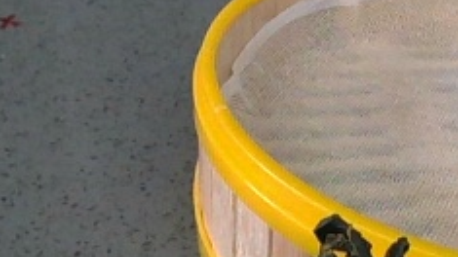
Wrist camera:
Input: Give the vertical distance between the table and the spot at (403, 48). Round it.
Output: About 3 centimeters
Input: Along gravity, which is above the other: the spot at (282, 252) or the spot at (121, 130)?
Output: The spot at (282, 252)
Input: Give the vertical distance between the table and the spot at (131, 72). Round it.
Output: About 0 centimeters
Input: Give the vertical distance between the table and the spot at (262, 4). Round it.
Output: About 6 centimeters
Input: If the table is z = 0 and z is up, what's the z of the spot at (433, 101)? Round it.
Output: About 3 centimeters
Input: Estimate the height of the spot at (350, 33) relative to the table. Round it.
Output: About 4 centimeters
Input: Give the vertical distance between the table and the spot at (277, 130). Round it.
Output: About 3 centimeters
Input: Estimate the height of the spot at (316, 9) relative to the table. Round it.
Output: About 5 centimeters
